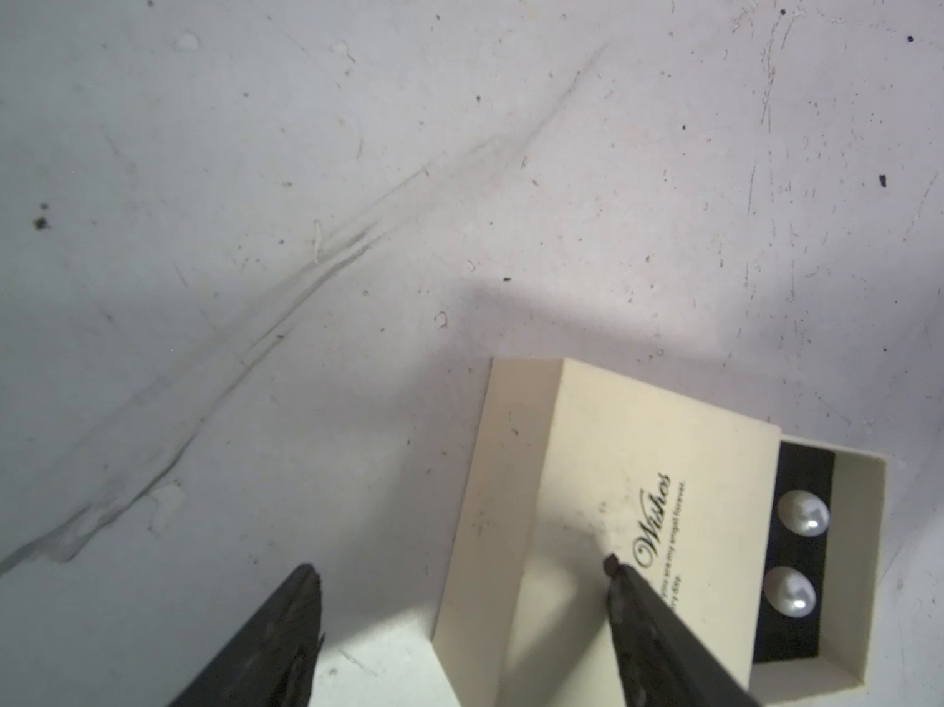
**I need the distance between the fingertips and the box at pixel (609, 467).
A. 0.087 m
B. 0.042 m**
B

